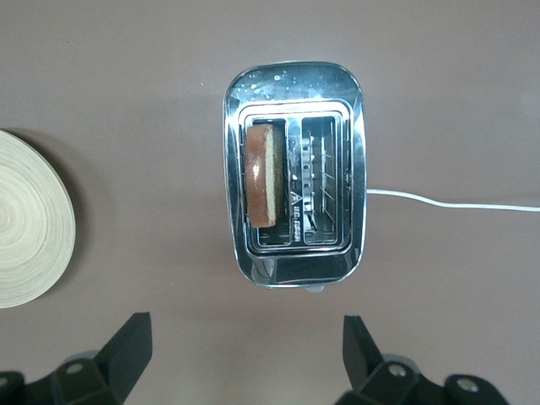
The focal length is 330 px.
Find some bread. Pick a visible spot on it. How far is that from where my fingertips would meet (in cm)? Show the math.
Where the fingertips would meet: at (250, 322), depth: about 16.4 cm
Bread: at (263, 169), depth: about 30.2 cm
Forward = object depth - fingertip depth = 30.2 - 16.4 = 13.8 cm
Right of the fingertips: about 0.3 cm
Down from the fingertips: about -9.2 cm
Distance = sqrt(forward^2 + right^2 + down^2) = sqrt(13.8^2 + 0.3^2 + (-9.2)^2) = 16.6 cm
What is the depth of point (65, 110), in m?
0.52
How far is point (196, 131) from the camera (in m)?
0.52
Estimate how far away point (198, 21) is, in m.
0.49
